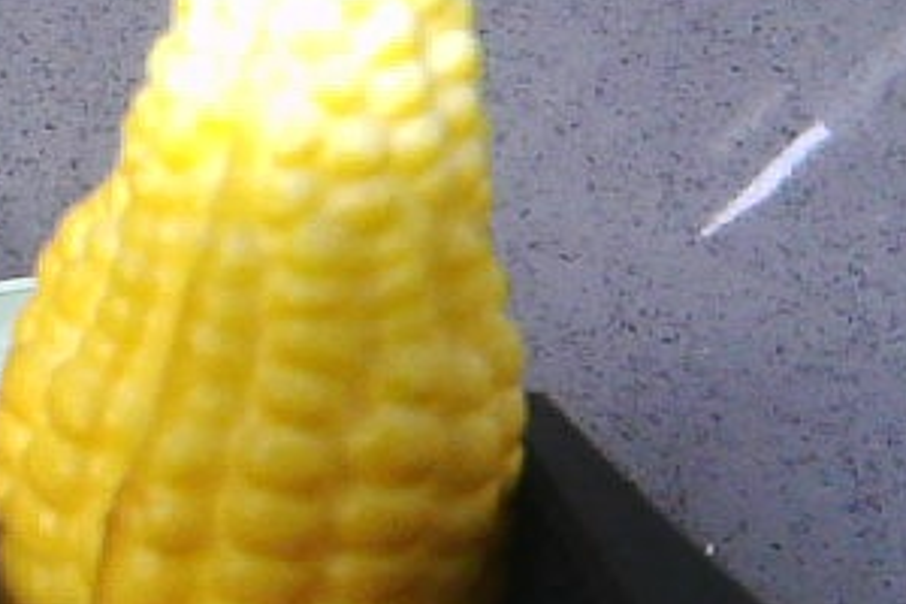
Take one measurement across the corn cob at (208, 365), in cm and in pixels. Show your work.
Real span ≈ 3.5 cm
Endpoints: (14, 350), (520, 390)
Span in pixels = √((520 - 14)² + (390 - 350)²) = 508 px
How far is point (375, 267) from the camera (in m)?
0.092
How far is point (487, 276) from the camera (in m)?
0.099
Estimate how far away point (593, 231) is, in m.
0.448
